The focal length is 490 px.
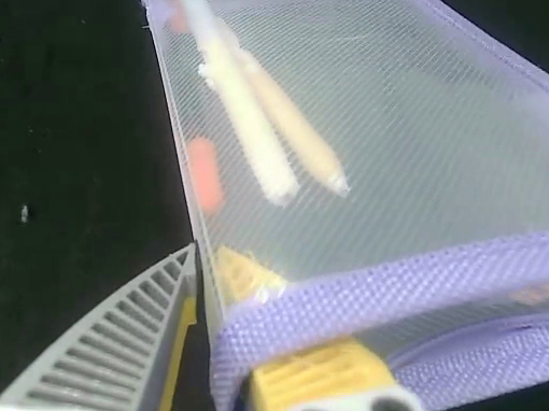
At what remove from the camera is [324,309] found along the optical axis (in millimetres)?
84

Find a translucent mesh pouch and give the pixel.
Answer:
(384, 113)

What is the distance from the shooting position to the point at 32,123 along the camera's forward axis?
236mm

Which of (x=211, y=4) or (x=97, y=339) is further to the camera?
(x=211, y=4)

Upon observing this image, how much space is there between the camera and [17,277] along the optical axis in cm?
23.6

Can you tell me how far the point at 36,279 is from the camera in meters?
0.237

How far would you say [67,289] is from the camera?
239mm

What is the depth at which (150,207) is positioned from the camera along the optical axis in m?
0.244

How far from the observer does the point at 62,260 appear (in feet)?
0.784

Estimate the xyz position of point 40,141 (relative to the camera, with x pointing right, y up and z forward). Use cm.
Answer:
(-11.5, 3.1, 23.6)

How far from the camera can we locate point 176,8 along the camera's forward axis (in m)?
0.207

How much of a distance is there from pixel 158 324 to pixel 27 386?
0.024 meters

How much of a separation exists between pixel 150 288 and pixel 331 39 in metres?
0.154

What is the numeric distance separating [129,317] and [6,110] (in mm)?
189

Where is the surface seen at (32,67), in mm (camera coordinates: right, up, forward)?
(-119, 68, 235)

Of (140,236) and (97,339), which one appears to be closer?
(97,339)

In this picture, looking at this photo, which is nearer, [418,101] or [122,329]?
[122,329]

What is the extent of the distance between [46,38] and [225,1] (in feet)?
0.309
